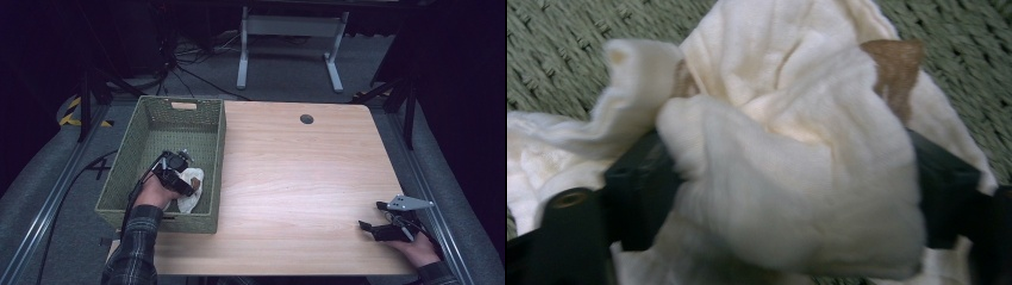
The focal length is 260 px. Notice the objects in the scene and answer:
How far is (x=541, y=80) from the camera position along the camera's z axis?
112 millimetres

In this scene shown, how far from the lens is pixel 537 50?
11.1 cm

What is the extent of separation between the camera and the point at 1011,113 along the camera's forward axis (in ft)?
0.361

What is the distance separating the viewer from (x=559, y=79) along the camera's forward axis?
0.112 m

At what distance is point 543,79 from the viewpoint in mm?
112

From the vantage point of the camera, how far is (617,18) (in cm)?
11.1

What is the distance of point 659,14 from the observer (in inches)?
4.38

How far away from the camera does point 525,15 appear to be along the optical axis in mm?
110
